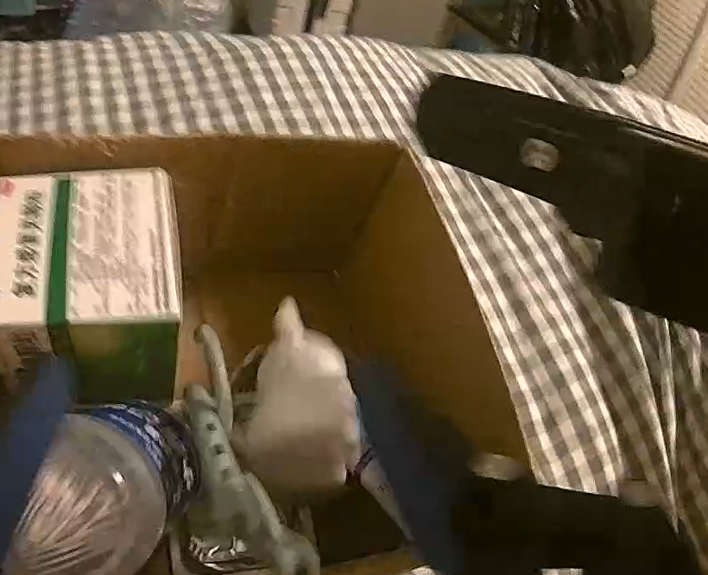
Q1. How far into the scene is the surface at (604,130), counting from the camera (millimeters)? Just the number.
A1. 74

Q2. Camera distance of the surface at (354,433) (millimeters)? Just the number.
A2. 202

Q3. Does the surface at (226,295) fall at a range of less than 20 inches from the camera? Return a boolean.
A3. true

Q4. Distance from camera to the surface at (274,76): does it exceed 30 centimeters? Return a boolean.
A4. true

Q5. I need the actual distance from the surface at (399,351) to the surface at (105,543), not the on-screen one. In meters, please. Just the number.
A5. 0.161

